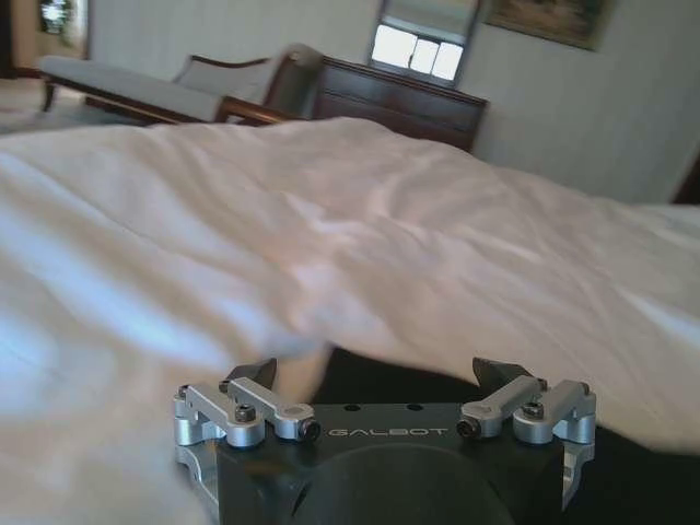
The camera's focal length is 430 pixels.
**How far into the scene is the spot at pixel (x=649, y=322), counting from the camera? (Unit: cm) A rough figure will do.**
36 cm

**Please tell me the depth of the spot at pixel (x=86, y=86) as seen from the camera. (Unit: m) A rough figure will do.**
2.86 m

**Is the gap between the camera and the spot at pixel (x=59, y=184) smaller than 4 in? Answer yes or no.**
No

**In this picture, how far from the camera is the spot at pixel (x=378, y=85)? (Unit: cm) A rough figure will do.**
285 cm

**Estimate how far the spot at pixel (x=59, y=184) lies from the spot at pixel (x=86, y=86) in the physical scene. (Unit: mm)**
3280 mm

